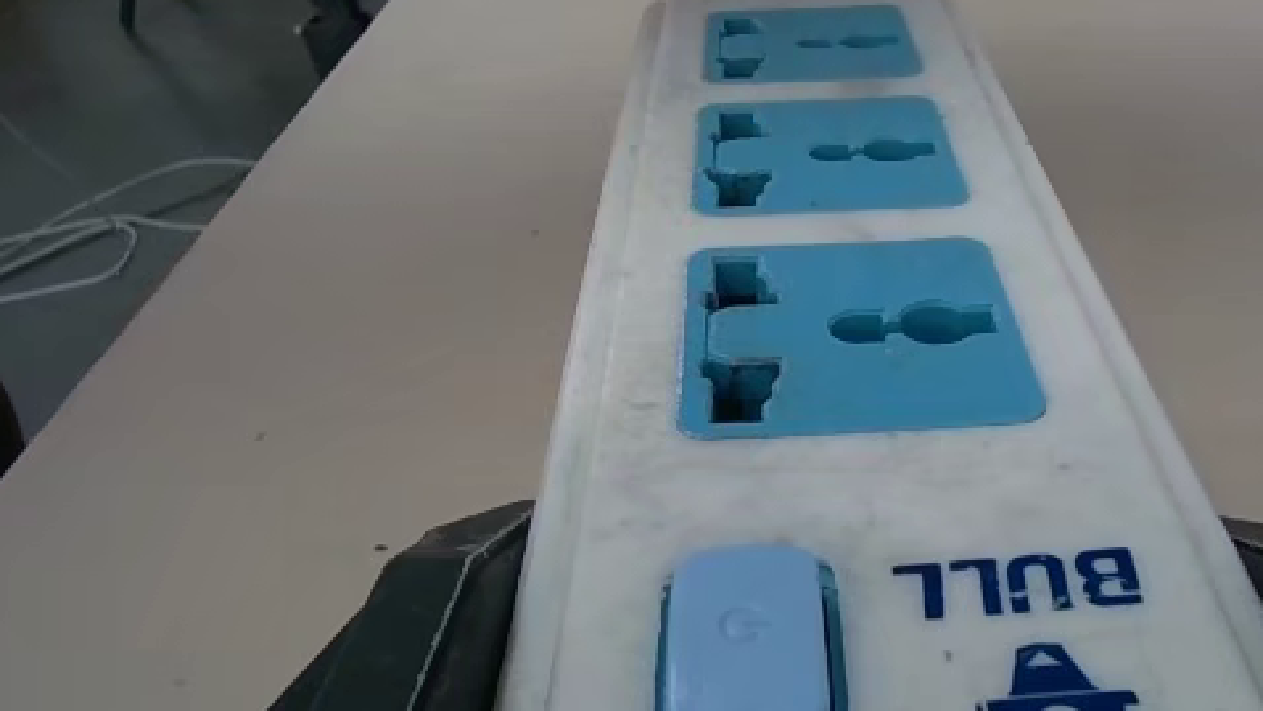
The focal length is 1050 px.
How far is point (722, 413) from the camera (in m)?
0.096
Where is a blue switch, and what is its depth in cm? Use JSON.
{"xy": [749, 691], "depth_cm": 6.6}
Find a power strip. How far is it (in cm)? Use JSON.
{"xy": [902, 685], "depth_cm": 6.9}
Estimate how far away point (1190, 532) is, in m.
0.077
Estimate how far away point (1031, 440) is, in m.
0.086
